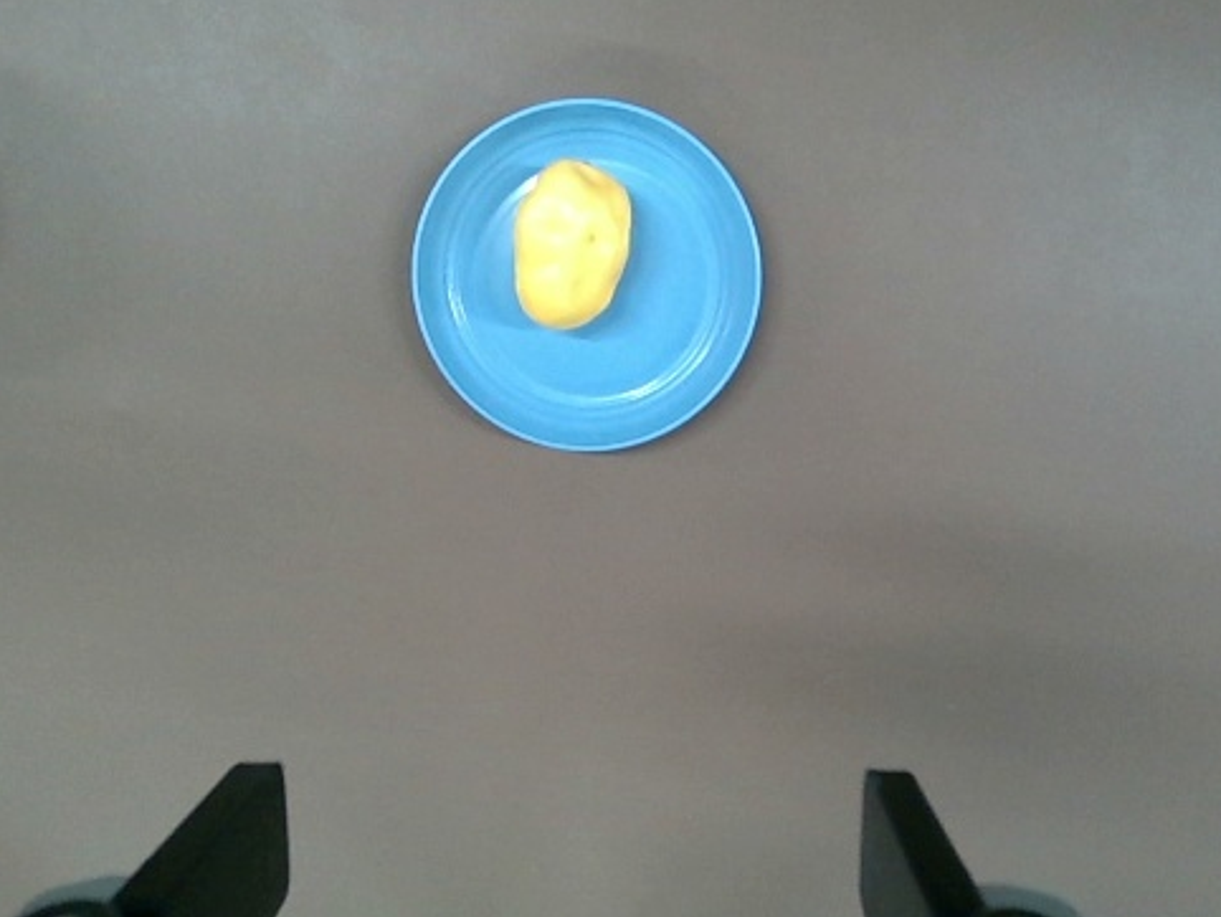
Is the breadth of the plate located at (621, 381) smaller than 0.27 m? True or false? true
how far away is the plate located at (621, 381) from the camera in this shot 0.592 m
